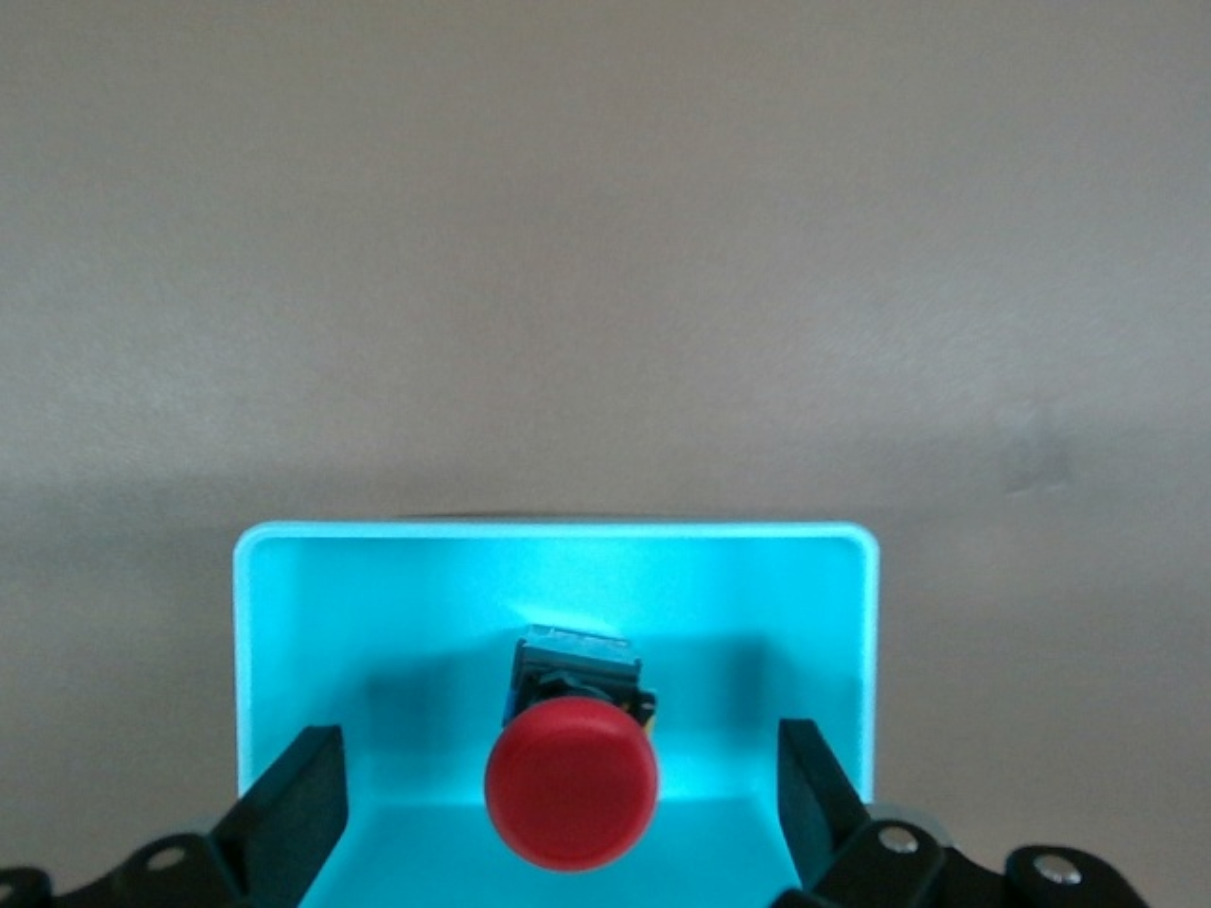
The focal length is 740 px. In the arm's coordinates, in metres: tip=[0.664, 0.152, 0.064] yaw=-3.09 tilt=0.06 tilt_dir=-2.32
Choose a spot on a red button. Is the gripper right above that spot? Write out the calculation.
Red button: at (570, 784)
Where the gripper would land: (565, 739)
Gap right in the image ≈ 0.001 m
Gap up in the image ≈ -0.007 m
Image right, in the arm's axes = (cos(yaw), sin(yaw)) = (cos(-3.09), sin(-3.09)) = (-0.999, -0.052)
Image up, in the arm's axes = (-sin(yaw), cos(yaw)) = (0.052, -0.999)
Move = gap right × image right + gap up × image up = 0.001 × (-0.999, -0.052) + (-0.007) × (0.052, -0.999) = (-0.001, 0.007) m
New position = tip + move = (0.664, 0.152) + (-0.001, 0.007) = (0.663, 0.159) m
Distance to move = √((-0.001)² + 0.007²) = 0.007 m
Lined up (within 0.02 m)? 0.007 < 0.02, so yes
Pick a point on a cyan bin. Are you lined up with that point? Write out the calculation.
Cyan bin: at (286, 627)
Where the gripper would land: (565, 739)
Gap right in the image ≈ -0.068 m
Gap up in the image ≈ 0.022 m
Image right, in the arm's axes = (cos(yaw), sin(yaw)) = (cos(-3.09), sin(-3.09)) = (-0.999, -0.052)
Image up, in the arm's axes = (-sin(yaw), cos(yaw)) = (0.052, -0.999)
Move = gap right × image right + gap up × image up = -0.068 × (-0.999, -0.052) + 0.022 × (0.052, -0.999) = (0.069, -0.018) m
New position = tip + move = (0.664, 0.152) + (0.069, -0.018) = (0.733, 0.134) m
Distance to move = √(0.069² + (-0.018)²) = 0.071 m
Lined up (within 0.02 m)? 0.071 ≥ 0.02, so no
